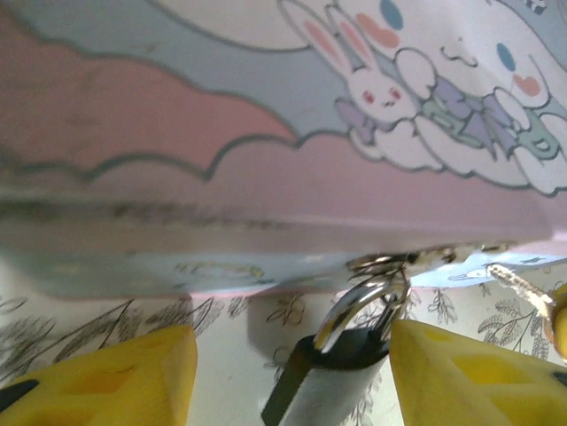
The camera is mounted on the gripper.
Operator: Which direction, left or right, aligns the end effector with the padlock located at (347, 344)? Answer in a sentence.
Robot: Relative to the gripper, the padlock located at (347, 344) is on the right.
